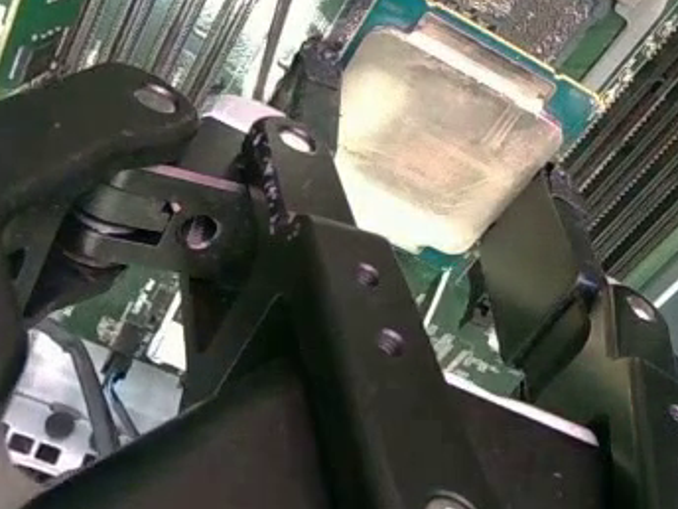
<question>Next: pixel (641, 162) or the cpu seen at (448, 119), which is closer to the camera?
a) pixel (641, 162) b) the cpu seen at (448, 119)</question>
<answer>b)</answer>
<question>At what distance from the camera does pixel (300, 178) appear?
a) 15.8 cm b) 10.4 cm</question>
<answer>b)</answer>
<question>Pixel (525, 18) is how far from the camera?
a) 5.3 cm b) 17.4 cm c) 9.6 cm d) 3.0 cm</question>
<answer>b)</answer>
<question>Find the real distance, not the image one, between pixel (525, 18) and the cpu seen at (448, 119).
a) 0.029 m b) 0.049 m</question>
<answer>b)</answer>
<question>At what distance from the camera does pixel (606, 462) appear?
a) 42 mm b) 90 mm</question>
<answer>b)</answer>
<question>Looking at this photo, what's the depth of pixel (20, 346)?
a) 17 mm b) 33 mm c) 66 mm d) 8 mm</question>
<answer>c)</answer>
